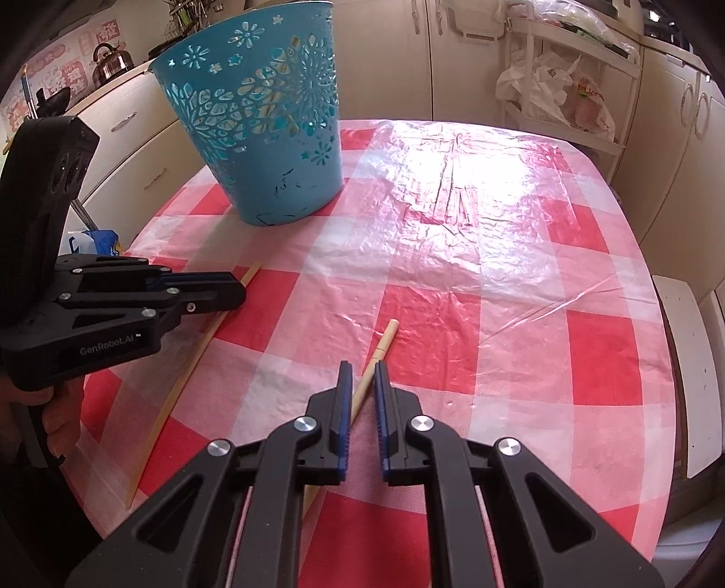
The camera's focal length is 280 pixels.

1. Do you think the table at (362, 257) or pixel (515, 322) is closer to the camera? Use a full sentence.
Looking at the table at (362, 257) and pixel (515, 322), what sits nearer the lens is pixel (515, 322).
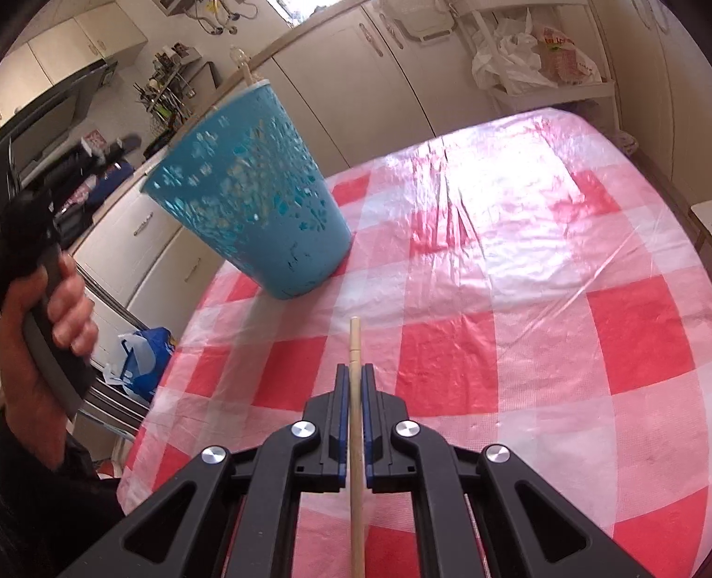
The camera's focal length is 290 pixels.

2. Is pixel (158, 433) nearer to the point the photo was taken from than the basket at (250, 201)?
no
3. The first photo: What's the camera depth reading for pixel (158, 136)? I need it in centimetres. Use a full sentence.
Pixel (158, 136) sits 83.0 centimetres from the camera.
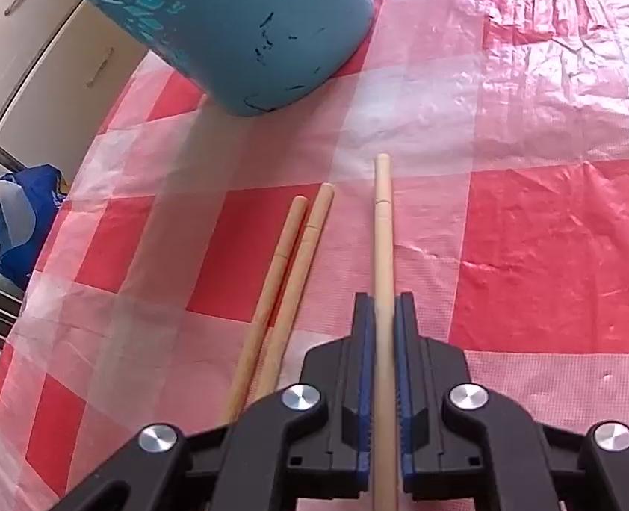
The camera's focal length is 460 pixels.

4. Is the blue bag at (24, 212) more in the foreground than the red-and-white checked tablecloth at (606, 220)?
no
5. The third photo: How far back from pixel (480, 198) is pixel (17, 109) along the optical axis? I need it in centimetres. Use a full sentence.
The depth offset of pixel (17, 109) relative to pixel (480, 198) is 84.6 centimetres.
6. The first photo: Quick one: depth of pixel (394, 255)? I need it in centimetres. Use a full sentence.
Relative to the camera, pixel (394, 255) sits at a depth of 17.2 centimetres.
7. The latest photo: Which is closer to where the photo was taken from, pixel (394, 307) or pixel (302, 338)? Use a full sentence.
The nearer to the camera, of pixel (394, 307) and pixel (302, 338), is pixel (394, 307).
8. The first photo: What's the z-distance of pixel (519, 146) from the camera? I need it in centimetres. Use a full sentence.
The z-distance from the camera to pixel (519, 146) is 23.7 centimetres.
